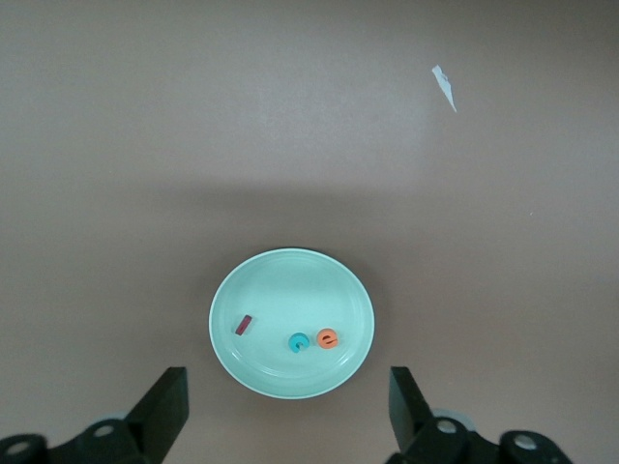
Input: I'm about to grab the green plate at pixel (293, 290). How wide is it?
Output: Roughly 0.196 metres
